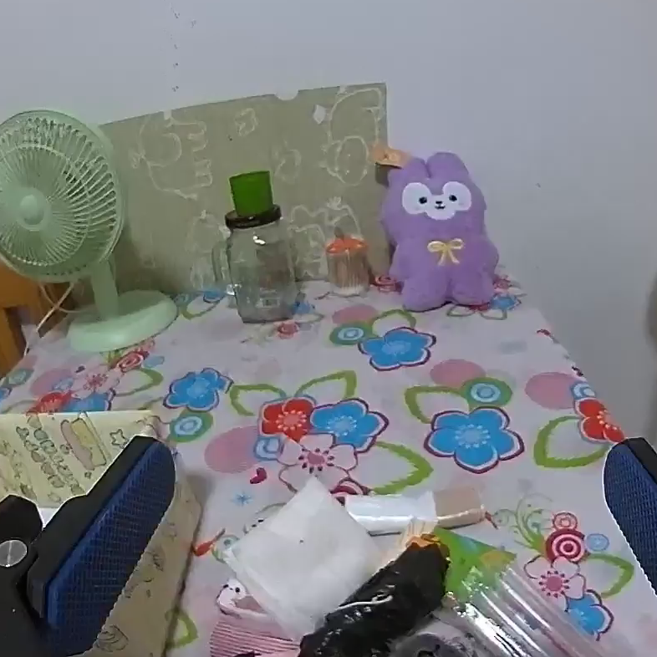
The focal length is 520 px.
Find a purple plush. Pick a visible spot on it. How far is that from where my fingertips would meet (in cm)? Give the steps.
Where the fingertips would meet: pixel (393, 436), depth ≈ 12.9 cm
Purple plush: pixel (433, 214), depth ≈ 63.7 cm
Ahead = object depth − fingertip depth = 63.7 − 12.9 = 50.8 cm
Right of the fingertips ≈ 5.4 cm
Down from the fingertips ≈ -13.7 cm
Straight-line distance = √(ahead² + right² + down²) = √(50.8² + 5.4² + (-13.7)²) = 52.9 cm
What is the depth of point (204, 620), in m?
0.254
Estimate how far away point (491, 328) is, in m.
0.579
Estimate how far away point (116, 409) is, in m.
0.477
